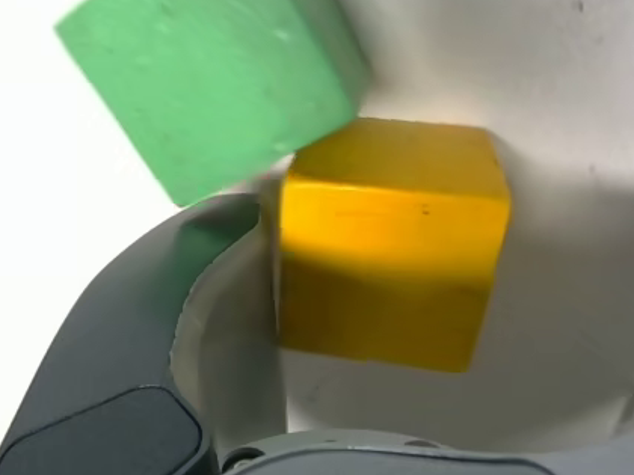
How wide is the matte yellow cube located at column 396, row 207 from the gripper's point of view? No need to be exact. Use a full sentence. To grasp the matte yellow cube located at column 396, row 207, the gripper must open about 38 mm.
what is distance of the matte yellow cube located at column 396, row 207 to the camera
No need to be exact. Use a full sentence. The z-distance from the camera to the matte yellow cube located at column 396, row 207 is 101 mm.
